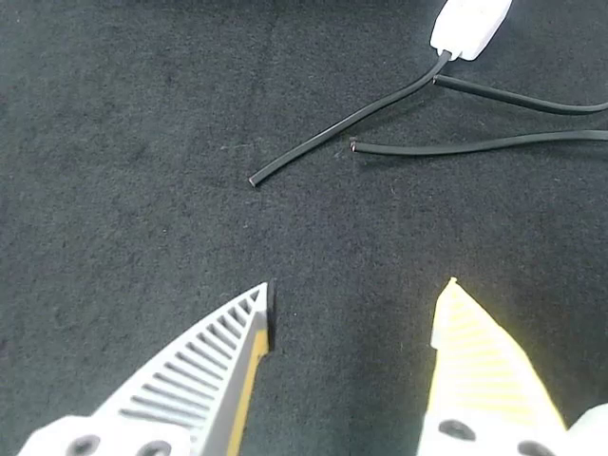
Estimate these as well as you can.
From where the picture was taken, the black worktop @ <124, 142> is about 22.7 centimetres away.
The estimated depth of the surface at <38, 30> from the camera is 26.7 centimetres.
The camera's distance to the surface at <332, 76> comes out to 24.1 centimetres.
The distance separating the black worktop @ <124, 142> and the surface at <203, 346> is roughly 16.1 centimetres.
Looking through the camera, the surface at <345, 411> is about 16.6 centimetres away.
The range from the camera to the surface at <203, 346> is 9.8 centimetres.
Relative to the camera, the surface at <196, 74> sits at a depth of 24.6 centimetres.
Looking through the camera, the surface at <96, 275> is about 19.5 centimetres away.
